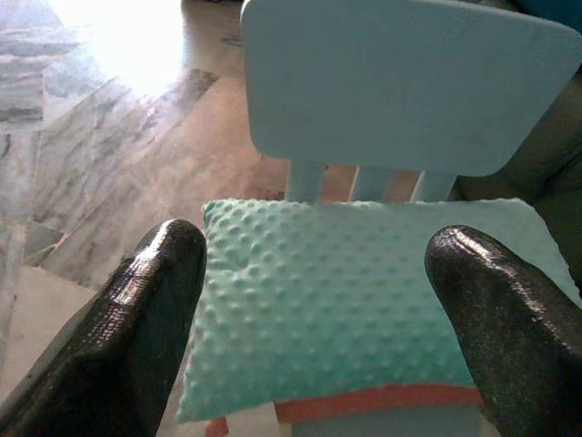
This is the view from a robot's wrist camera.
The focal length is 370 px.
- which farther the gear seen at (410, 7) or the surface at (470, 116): not in the image
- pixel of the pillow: (337, 300)
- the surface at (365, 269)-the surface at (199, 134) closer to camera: the surface at (365, 269)
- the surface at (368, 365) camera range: 14.0 inches
